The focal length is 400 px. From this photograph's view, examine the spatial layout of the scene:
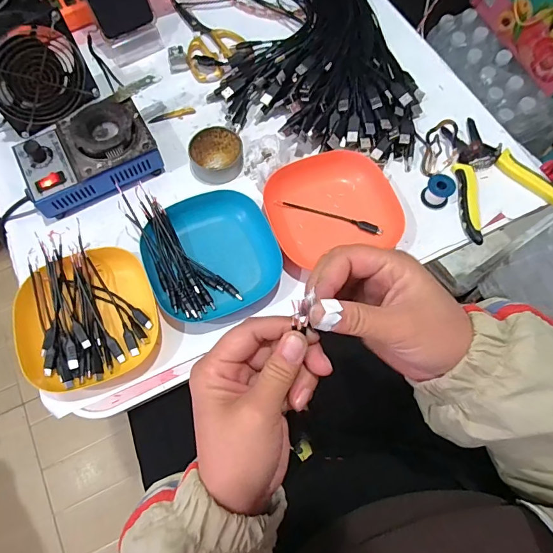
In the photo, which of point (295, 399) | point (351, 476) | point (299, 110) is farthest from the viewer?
point (299, 110)

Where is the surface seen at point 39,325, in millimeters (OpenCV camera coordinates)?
(-244, 51, 397)

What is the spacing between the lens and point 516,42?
3.011ft

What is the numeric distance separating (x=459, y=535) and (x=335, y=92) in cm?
45.3

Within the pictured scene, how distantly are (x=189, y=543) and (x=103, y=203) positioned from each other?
392 mm

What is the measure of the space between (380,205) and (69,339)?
0.362 metres

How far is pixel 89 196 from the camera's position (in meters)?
0.455

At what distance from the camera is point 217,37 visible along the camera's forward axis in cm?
56.8

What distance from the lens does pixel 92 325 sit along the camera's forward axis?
1.325ft

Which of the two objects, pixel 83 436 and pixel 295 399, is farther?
pixel 83 436

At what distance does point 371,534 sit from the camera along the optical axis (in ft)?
0.949

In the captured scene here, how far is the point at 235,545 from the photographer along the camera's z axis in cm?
22.7

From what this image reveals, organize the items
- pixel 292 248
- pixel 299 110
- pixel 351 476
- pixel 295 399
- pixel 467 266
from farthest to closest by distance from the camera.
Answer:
1. pixel 467 266
2. pixel 299 110
3. pixel 292 248
4. pixel 351 476
5. pixel 295 399

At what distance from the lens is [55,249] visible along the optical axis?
407 mm

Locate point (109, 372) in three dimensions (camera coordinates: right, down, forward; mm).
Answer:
(-167, 96, 387)

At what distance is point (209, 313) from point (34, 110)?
343mm

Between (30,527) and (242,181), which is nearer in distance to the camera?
(242,181)

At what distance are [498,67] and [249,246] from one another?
865mm

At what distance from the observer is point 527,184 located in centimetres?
48.1

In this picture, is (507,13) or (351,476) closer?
(351,476)

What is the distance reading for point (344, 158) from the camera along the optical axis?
0.466m

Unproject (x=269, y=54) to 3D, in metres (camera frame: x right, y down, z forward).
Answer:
(-0.011, -0.291, 0.534)

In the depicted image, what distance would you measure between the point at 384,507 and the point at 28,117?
575 mm
